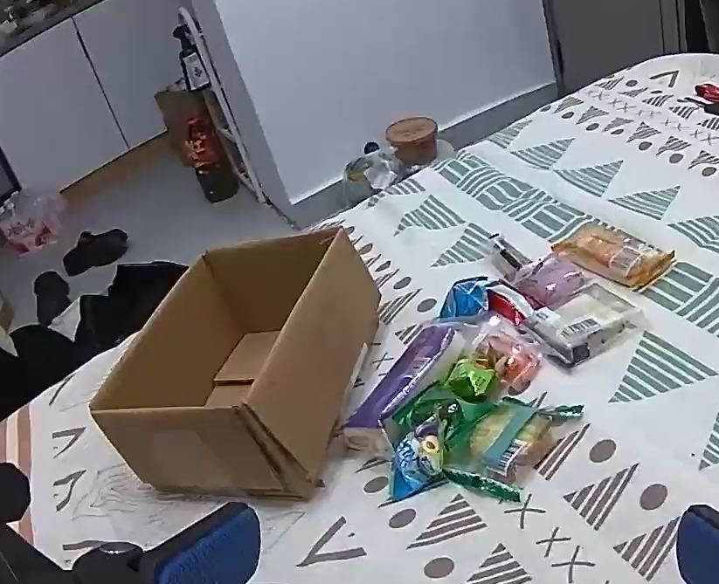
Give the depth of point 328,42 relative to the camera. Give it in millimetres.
1569 millimetres.
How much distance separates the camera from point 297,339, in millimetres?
434 millimetres.
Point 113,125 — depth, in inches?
100.6 inches.
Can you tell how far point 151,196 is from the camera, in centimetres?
232.4 centimetres.
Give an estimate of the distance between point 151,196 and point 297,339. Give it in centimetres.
206.5 centimetres.
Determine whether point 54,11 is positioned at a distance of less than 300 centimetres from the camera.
Yes.
